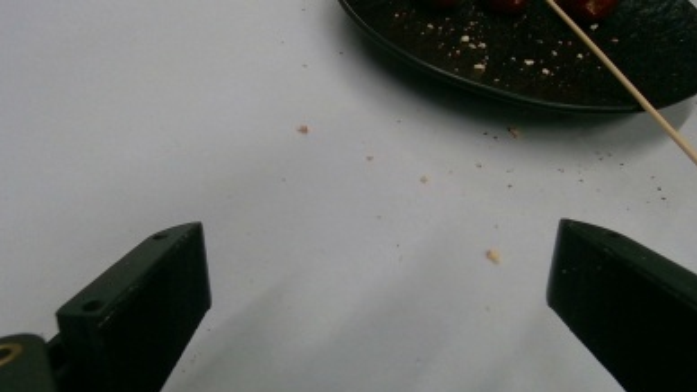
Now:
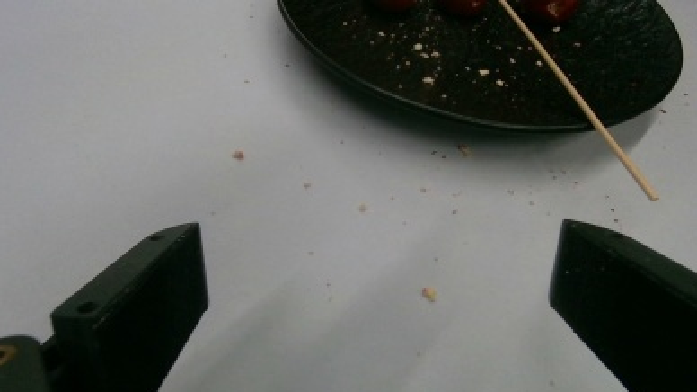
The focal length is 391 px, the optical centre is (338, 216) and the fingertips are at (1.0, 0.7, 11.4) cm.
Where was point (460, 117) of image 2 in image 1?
[513, 96]
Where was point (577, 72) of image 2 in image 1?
[617, 64]
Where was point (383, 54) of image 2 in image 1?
[434, 44]
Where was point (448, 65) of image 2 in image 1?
[494, 56]
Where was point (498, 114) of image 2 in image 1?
[548, 95]
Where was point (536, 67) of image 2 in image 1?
[577, 59]
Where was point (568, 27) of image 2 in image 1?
[605, 25]
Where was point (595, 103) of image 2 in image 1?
[639, 89]
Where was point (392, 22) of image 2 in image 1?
[439, 17]
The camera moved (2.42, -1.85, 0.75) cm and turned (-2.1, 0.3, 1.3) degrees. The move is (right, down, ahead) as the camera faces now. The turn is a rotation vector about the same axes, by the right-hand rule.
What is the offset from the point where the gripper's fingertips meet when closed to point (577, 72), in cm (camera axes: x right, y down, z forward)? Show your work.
Match in image 1: (617, 64)
Lens distortion: small
With the camera's turn undone = (617, 64) rotated by (2.1, -0.3, -1.3) degrees = (614, 41)
Shift in x = 614 - 577 = 37 px
Pixels from centre = 614 - 338 = 276 px
Depth = (focal length * move right - pixels from centre * move ahead) / shift = (391 * 2.42 - 276 * 0.75) / 37 = (946.22 - 207) / 37 = 739.22 / 37 = 20.0 cm
Right of the camera ≈ 12.4 cm
Down from the camera ≈ -7.4 cm
From the fingertips = (right, down, depth) - fingertips = (12.4, -7.4, 20.0) - (1.0, 0.7, 11.4) = (11.4, -8.1, 8.6) cm
Would closing now pinch that exact spot? no
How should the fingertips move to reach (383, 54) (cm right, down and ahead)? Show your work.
Match in image 1: (434, 44)
Lens distortion: small
With the camera's turn undone = (434, 44) rotated by (2.1, -0.3, -1.3) degrees = (429, 25)
Shift in x = 429 - 383 = 46 px
Pixels from centre = 429 - 338 = 91 px
Depth = (focal length * move right - pixels from centre * move ahead) / shift = (391 * 2.42 - 91 * 0.75) / 46 = (946.22 - 68.25) / 46 = 877.97 / 46 = 19.1 cm
Right of the camera = (x - centre x) * depth / focal length = (383 - 338) * 19.1 / 391 = 2.2 cm
Down from the camera = (y - centre y) * depth / focal length = (54 - 216) * 19.1 / 391 = -7.9 cm
From the fingertips = (right, down, depth) - fingertips = (2.2, -7.9, 19.1) - (1.0, 0.7, 11.4) = (1.2, -8.6, 7.7) cm
Would closing now pinch that exact spot? no
